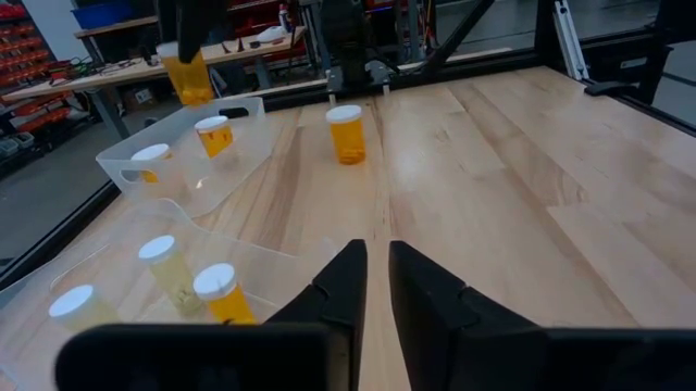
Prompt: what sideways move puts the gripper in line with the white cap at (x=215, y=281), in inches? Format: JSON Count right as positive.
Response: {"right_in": -3.7}

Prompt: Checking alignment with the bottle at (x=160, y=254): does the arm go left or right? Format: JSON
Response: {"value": "left"}

